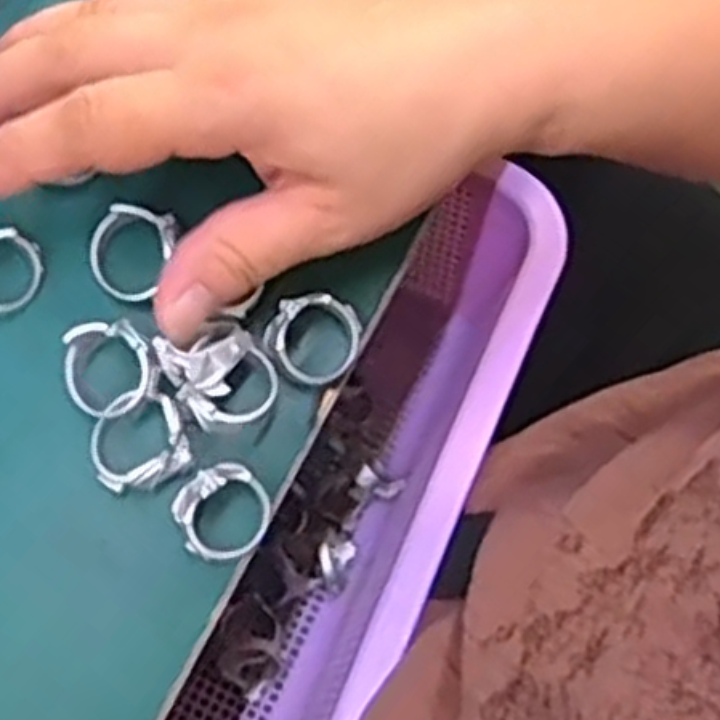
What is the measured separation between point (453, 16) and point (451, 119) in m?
0.027

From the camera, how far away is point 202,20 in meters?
0.262

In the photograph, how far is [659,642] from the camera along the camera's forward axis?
21.4 centimetres

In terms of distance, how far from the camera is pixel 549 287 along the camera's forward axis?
406mm

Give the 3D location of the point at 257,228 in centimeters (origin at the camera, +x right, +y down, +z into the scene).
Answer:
(-2.6, -3.3, 27.3)

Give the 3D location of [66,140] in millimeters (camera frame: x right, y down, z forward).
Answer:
(-71, -53, 256)

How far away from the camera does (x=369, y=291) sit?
1.022ft

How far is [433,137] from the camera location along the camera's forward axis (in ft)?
0.870

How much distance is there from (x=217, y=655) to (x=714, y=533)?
0.240 metres

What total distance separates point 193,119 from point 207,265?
37mm

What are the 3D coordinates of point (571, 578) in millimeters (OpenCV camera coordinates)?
(46, 48, 255)

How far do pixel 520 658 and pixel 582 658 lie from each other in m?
0.022

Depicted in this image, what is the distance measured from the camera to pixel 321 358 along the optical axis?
30.4 cm

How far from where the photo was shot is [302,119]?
0.839 feet

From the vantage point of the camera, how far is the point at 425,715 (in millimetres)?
276

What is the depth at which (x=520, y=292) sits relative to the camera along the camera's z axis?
41.3 cm

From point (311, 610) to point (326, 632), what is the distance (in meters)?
0.010

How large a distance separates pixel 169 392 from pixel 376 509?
0.176 metres
